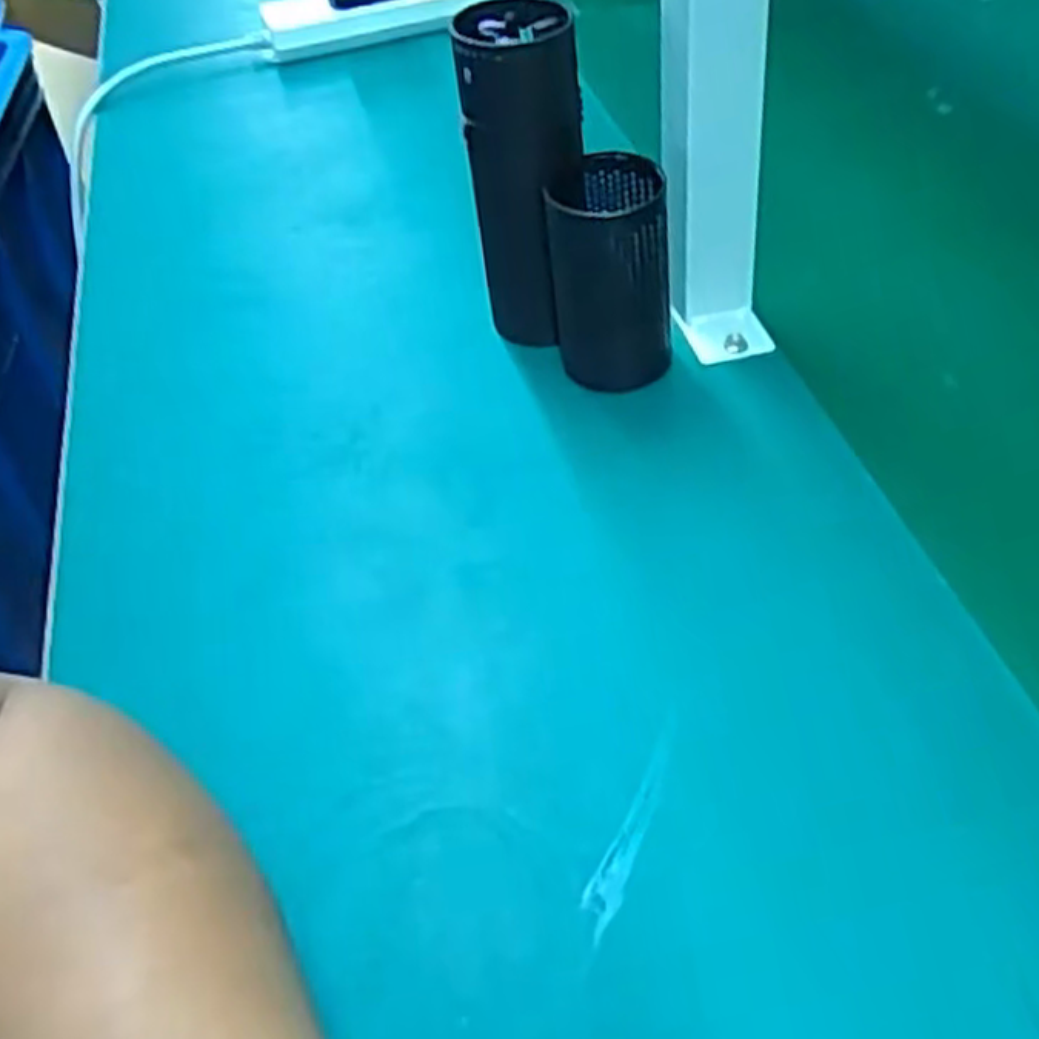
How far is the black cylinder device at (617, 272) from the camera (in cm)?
52.3
